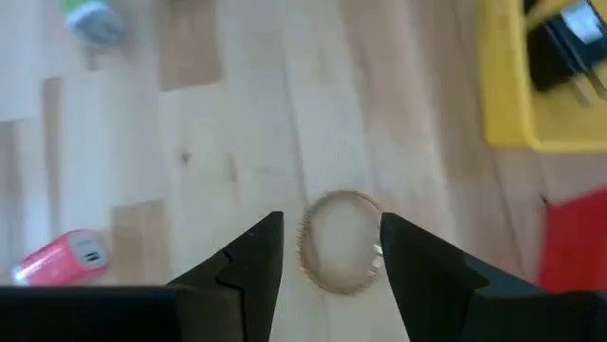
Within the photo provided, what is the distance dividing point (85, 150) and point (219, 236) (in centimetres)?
11.3

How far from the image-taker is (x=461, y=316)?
0.199ft

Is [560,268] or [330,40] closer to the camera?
[560,268]

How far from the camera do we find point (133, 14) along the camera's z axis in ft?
0.73

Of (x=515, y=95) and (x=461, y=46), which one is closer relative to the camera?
(x=515, y=95)

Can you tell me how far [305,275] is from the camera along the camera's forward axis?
191 millimetres

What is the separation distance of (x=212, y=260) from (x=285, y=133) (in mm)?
143

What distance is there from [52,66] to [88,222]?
0.389ft

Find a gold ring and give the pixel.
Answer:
[342,241]

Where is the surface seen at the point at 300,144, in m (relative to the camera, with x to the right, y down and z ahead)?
(-0.003, -0.018, 0.204)

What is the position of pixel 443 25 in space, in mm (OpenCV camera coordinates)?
(95, -100, 208)

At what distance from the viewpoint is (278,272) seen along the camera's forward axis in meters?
0.09

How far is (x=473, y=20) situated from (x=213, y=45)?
18.0 centimetres

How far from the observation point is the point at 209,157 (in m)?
0.21

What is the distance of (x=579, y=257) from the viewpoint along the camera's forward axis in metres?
0.15

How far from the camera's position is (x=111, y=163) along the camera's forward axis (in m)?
0.21

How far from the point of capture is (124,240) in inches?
7.96

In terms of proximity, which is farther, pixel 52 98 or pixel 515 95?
pixel 52 98
